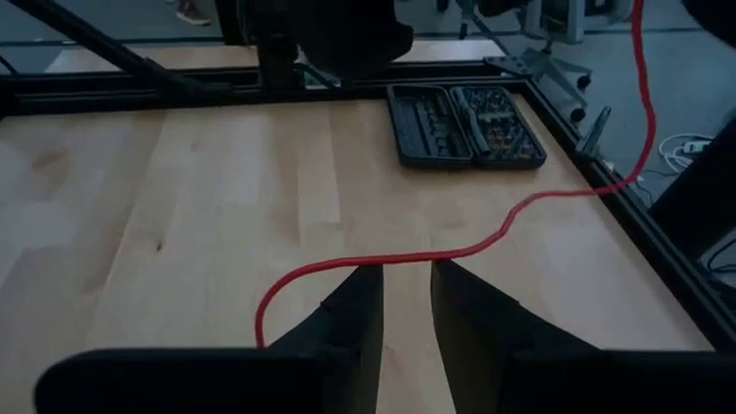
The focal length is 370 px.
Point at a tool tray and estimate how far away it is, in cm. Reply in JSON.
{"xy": [461, 128], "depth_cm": 47.3}
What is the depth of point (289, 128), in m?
0.488
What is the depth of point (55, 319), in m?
0.303
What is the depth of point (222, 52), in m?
0.606
